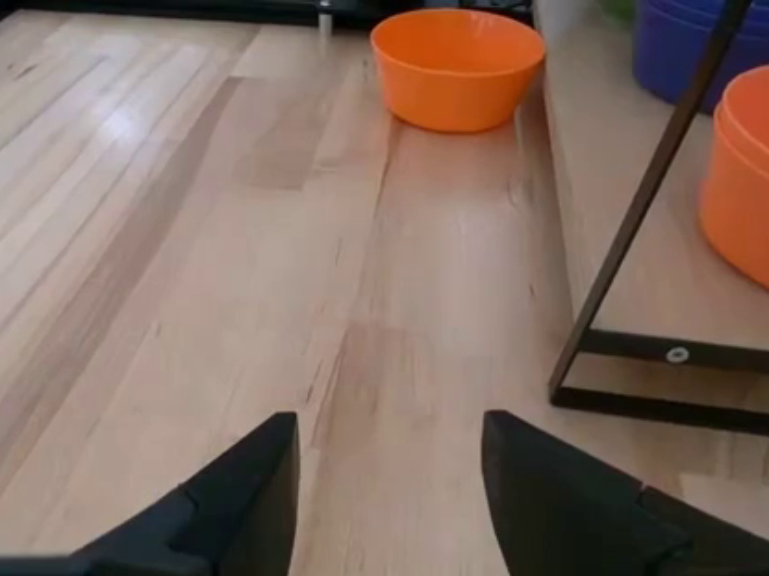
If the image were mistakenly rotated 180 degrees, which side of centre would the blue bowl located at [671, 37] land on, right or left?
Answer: left
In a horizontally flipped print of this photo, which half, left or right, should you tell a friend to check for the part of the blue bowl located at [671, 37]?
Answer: left
